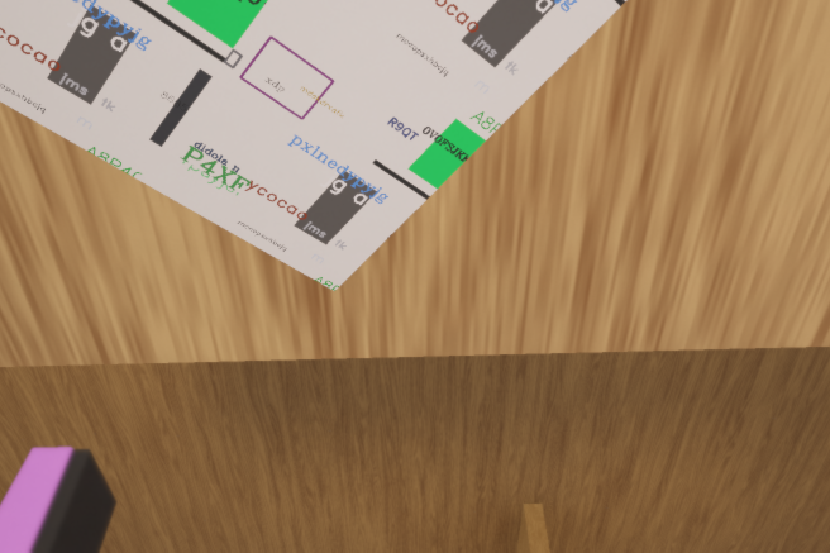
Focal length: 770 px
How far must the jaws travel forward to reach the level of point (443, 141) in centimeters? Approx. 20.8cm
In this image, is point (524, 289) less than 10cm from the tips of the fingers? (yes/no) No
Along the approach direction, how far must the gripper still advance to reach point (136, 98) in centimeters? Approx. 20.5cm
